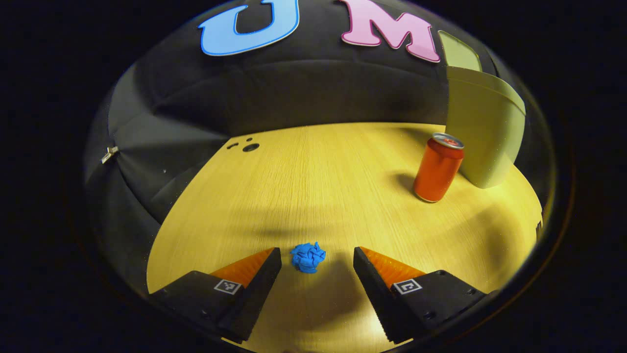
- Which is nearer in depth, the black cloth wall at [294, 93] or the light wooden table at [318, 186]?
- the light wooden table
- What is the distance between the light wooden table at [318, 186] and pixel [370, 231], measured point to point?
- 5.0 inches
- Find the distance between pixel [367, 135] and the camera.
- 17.5 inches
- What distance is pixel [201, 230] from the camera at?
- 8.0 inches
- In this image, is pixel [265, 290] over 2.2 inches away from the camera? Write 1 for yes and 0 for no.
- 1
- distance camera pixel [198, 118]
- 15.5 inches
